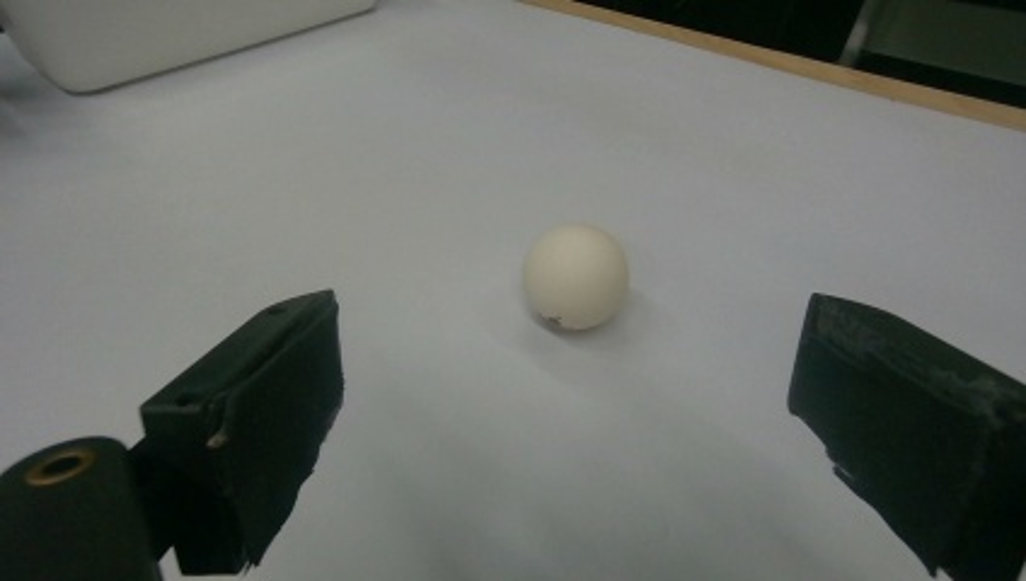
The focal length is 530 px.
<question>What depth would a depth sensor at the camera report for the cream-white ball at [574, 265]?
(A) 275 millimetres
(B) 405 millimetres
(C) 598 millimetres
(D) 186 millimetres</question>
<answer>(D)</answer>
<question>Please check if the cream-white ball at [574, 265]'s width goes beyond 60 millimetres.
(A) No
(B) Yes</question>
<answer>(A)</answer>
